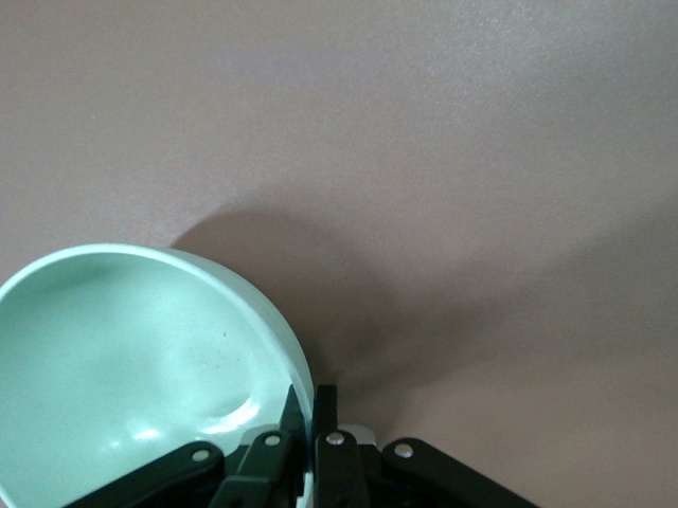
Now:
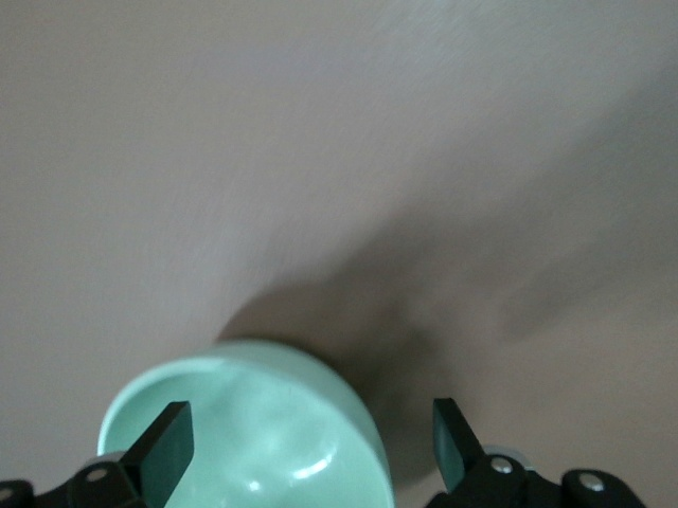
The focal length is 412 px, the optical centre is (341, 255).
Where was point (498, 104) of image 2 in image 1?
[521, 28]
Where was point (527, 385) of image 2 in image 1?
[487, 359]
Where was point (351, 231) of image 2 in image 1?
[331, 142]
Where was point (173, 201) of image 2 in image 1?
[141, 71]
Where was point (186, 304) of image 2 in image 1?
[130, 194]
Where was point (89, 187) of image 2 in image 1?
[48, 35]
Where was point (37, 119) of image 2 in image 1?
out of view
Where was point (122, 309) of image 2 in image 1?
[55, 187]
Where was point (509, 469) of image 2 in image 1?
on the gripper
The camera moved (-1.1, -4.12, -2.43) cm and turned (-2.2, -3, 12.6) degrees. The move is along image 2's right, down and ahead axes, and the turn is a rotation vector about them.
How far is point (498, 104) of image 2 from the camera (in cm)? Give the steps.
Same point in image 1: (521, 28)
Lens distortion: small
Corrected for the turn = (521, 28) rotated by (2.2, 3, -12.6) degrees = (493, -36)
Shift in y = -36 - 104 = -140 px
Pixels from centre = -36 - 255 = -291 px
Depth = (focal length * move down - pixels from centre * move ahead) / shift = (412 * (-4.12) - (-291) * (-2.43)) / (-140) = (-1697.44 - 707.13) / (-140) = -2404.57 / (-140) = 17.2 cm
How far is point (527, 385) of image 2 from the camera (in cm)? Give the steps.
Same point in image 1: (487, 359)
Lens distortion: small
Corrected for the turn = (487, 359) rotated by (2.2, 3, -12.6) degrees = (528, 307)
Shift in y = 307 - 385 = -78 px
Pixels from centre = 307 - 255 = 52 px
Depth = (focal length * move down - pixels from centre * move ahead) / shift = (412 * (-4.12) - 52 * (-2.43)) / (-78) = (-1697.44 - (-126.36)) / (-78) = -1571.08 / (-78) = 20.1 cm
